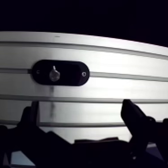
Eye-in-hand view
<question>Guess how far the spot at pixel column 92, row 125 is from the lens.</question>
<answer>33.9cm</answer>
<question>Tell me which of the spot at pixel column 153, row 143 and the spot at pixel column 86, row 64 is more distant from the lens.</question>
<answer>the spot at pixel column 153, row 143</answer>
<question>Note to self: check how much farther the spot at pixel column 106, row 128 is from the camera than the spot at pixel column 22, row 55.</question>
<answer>4.7cm</answer>
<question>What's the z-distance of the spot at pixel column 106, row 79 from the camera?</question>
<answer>33.4cm</answer>
